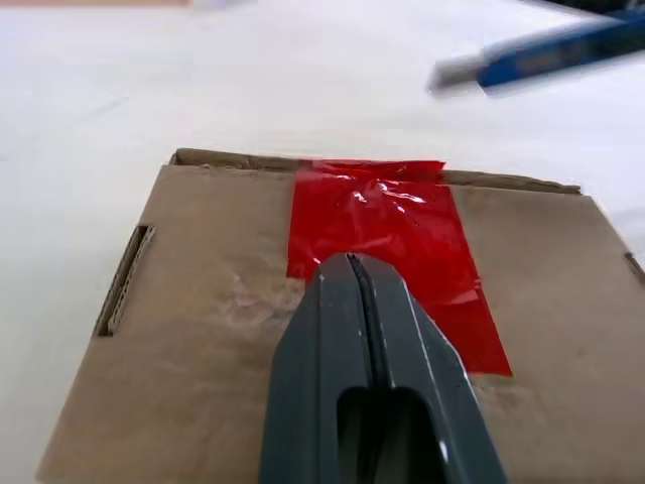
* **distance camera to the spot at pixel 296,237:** 110 mm
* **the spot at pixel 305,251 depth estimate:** 107 mm
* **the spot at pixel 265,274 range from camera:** 99 mm
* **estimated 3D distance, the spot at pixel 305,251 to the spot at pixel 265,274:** 13 mm
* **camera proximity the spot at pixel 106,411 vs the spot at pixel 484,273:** The spot at pixel 106,411
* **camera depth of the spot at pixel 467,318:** 99 mm
